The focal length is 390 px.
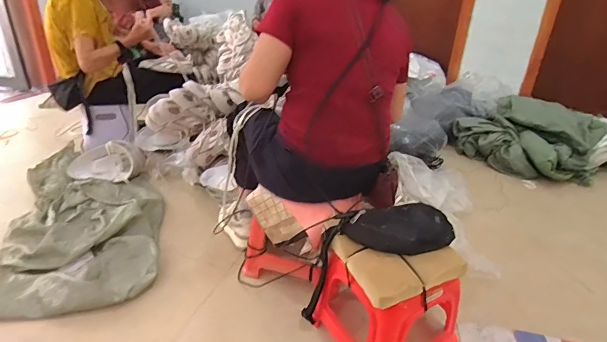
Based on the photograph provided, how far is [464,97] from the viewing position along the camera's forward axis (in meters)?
2.40

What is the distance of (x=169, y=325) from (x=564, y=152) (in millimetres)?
1915

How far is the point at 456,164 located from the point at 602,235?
66.0cm

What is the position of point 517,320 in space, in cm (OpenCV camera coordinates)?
(64.9, 45.1, 116.9)

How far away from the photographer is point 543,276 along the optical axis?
4.278ft

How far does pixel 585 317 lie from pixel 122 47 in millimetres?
1974

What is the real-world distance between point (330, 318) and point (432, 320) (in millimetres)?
315

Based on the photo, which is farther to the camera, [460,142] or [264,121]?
[460,142]

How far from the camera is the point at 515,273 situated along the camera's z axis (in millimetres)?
1297

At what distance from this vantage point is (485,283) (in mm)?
1247

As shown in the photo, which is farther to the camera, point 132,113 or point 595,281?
point 132,113

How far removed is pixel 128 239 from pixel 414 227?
0.97m

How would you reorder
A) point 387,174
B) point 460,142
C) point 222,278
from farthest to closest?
1. point 460,142
2. point 222,278
3. point 387,174

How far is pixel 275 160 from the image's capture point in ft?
3.67

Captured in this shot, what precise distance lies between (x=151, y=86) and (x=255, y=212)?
1.25 m

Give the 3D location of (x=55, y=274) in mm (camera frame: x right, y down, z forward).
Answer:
(-706, 296, 1131)

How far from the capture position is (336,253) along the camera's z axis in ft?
3.14

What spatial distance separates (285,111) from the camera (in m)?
1.03

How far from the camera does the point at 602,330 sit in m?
1.16

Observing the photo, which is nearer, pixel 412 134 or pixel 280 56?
pixel 280 56

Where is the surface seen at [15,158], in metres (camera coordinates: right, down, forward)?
(-1.392, -0.060, 1.922)

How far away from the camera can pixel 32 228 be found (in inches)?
52.03

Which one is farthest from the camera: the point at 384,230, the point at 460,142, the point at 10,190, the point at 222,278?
the point at 460,142
